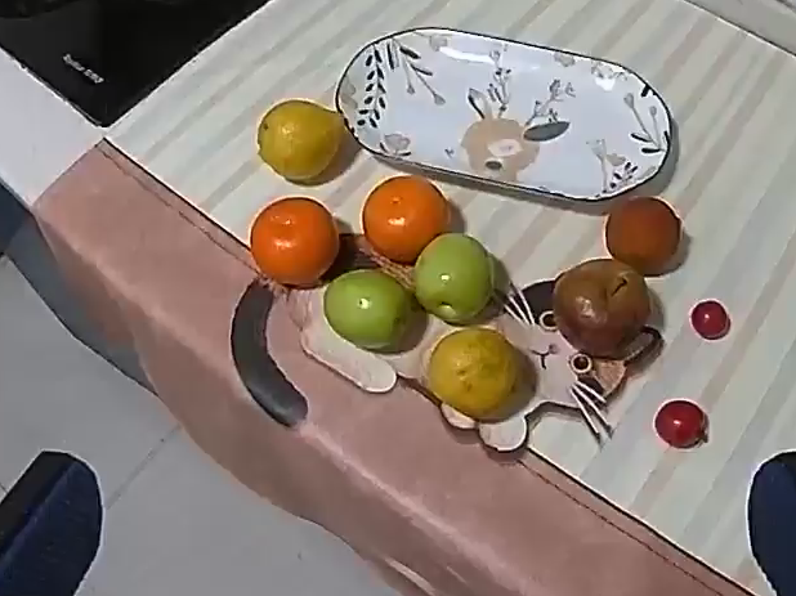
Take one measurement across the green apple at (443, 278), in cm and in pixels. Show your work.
Physical span ≈ 5.3 cm
Edge pixels: (415, 278), (493, 278)
Apparent span = 493 - 415 = 78 px
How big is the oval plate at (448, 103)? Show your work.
Physical span ≈ 28.1 cm
Edge pixels: (339, 80), (668, 146)
Apparent span = √((668 - 339)² + (146 - 80)²) = 336 px
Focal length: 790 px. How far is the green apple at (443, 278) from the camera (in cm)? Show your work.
Distance from the camera = focal length × physical span / apparent span = 790 × 5.3 / 78 = 53.7 cm
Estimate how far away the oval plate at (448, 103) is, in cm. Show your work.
Distance from the camera = focal length × physical span / apparent span = 790 × 28.1 / 336 = 66.1 cm
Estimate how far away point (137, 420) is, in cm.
133.7
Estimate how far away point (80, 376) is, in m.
1.391
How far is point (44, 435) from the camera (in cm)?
132.0
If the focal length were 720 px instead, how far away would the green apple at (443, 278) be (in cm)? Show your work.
Distance from the camera = focal length × physical span / apparent span = 720 × 5.3 / 78 = 48.9 cm
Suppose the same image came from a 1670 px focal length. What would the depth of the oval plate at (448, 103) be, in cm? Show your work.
Distance from the camera = focal length × physical span / apparent span = 1670 × 28.1 / 336 = 139.7 cm
